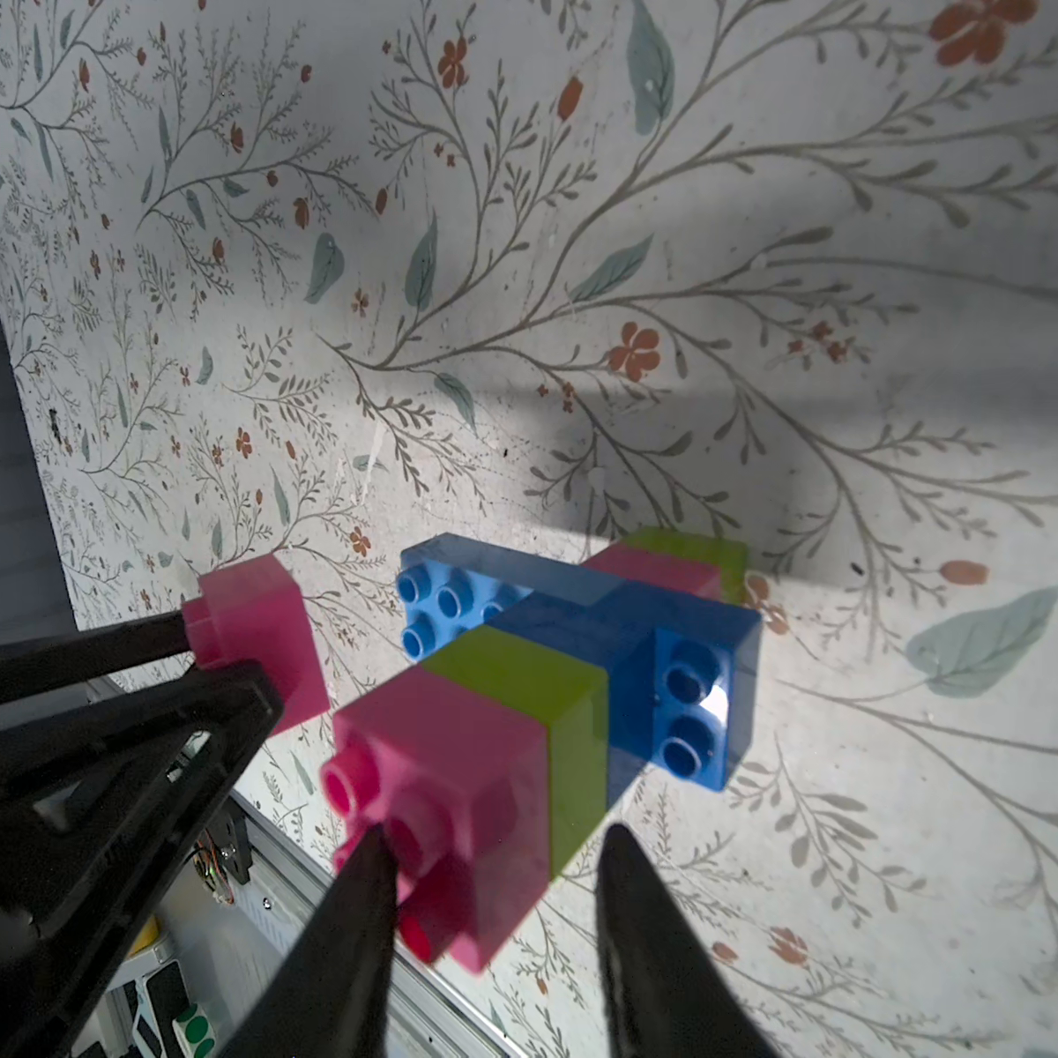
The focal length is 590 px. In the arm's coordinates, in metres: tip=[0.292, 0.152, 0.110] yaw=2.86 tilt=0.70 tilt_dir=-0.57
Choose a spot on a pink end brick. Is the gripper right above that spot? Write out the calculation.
Pink end brick: pixel (438, 765)
Spot straight below the gripper: (509, 855)
Gap right in the image ≈ -0.005 m
Gap up in the image ≈ 0.018 m
Image right, in the arm's axes = (cos(yaw), sin(yaw)) = (cos(2.86), sin(2.86)) = (-0.961, 0.278)
Image up, in the arm's axes = (-sin(yaw), cos(yaw)) = (-0.278, -0.961)
Move = gap right * image right + gap up * image up = -0.005 * (-0.961, 0.278) + 0.018 * (-0.278, -0.961) = (0.000, -0.019) m
Goal = tip + move = (0.292, 0.152) + (0.000, -0.019) = (0.292, 0.133) m
Length of the move = sqrt(0.000^2 + (-0.019)^2) = 0.019 m
Lined up (within 0.02 m)? 0.019 < 0.02, so yes
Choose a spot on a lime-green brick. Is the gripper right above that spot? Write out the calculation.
Lime-green brick: pixel (539, 681)
Spot straight below the gripper: (509, 855)
Gap right in the image ≈ -0.006 m (as if seen from straight overhead; perspective puts the point's pixel right of the landing spot)
Gap up in the image ≈ 0.019 m
Image right, in the arm's axes = (cos(yaw), sin(yaw)) = (cos(2.86), sin(2.86)) = (-0.961, 0.278)
Image up, in the arm's axes = (-sin(yaw), cos(yaw)) = (-0.278, -0.961)
Move = gap right * image right + gap up * image up = -0.006 * (-0.961, 0.278) + 0.019 * (-0.278, -0.961) = (0.000, -0.020) m
Goal = tip + move = (0.292, 0.152) + (0.000, -0.020) = (0.292, 0.132) m
Length of the move = sqrt(0.000^2 + (-0.020)^2) = 0.02000 m
Lined up (within 0.02 m)? 0.02000 >= 0.02, so no
